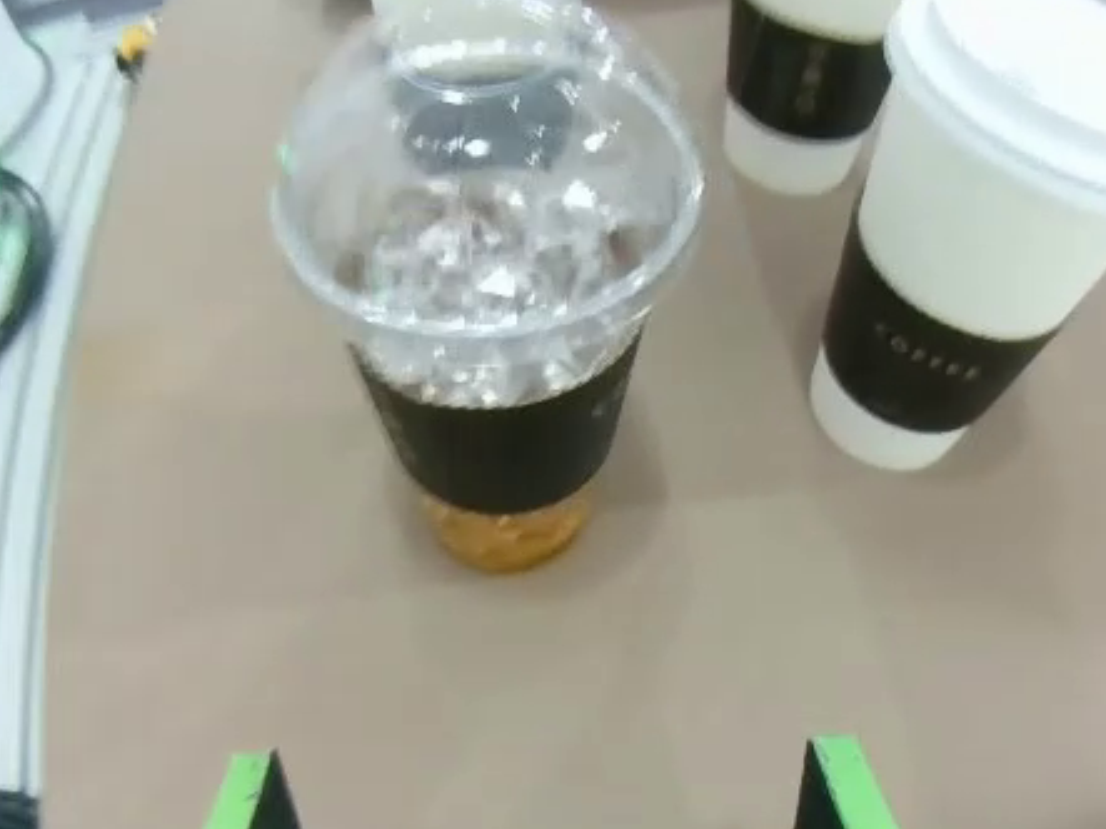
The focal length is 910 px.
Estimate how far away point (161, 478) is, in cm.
29.9
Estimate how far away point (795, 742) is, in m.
0.27
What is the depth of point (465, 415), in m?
0.19
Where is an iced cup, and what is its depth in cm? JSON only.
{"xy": [488, 196], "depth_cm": 15.3}
